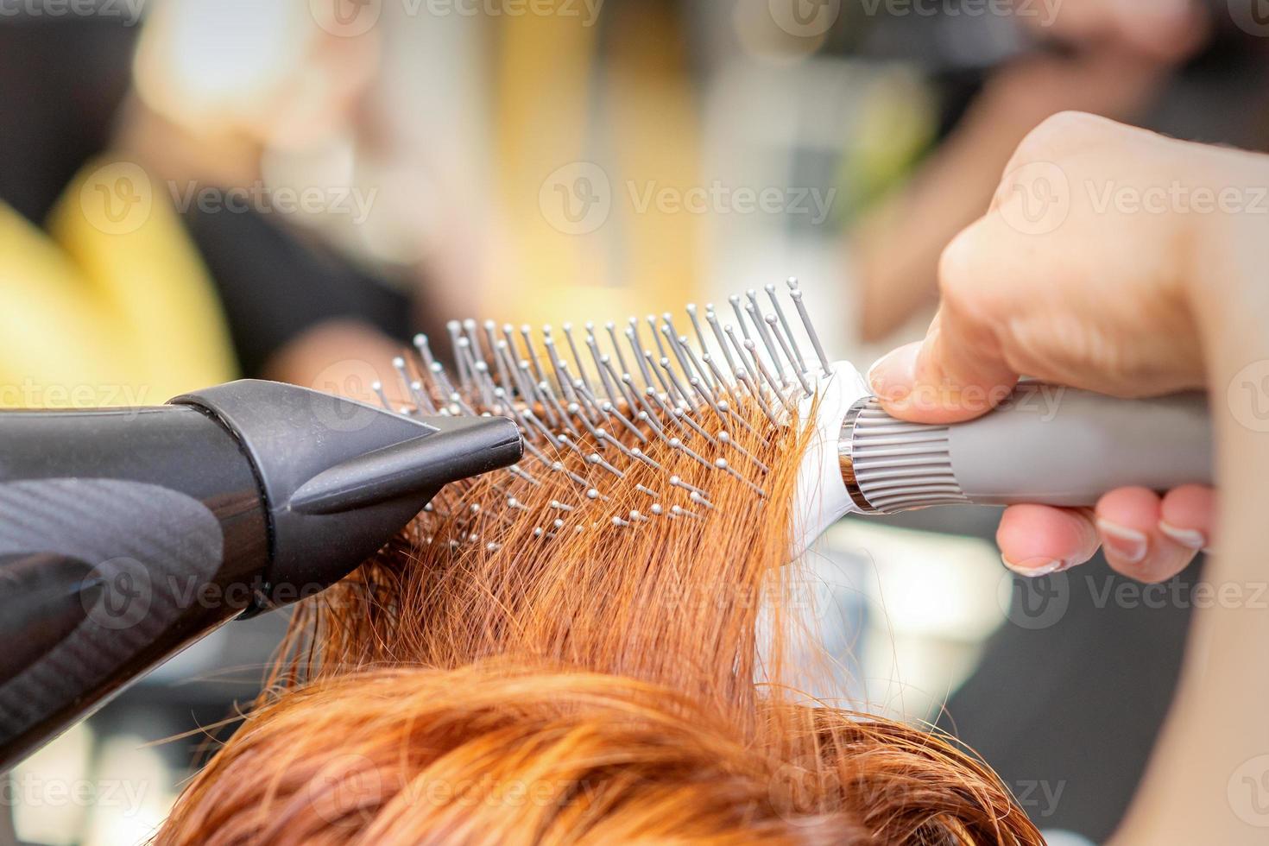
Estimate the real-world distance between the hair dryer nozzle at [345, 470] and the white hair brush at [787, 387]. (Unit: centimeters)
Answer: 10 cm
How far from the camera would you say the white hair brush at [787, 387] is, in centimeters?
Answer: 25 cm
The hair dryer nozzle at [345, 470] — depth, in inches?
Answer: 8 in
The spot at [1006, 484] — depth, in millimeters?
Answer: 207 mm
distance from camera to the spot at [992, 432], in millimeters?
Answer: 205 mm
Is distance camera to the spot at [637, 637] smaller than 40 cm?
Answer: yes
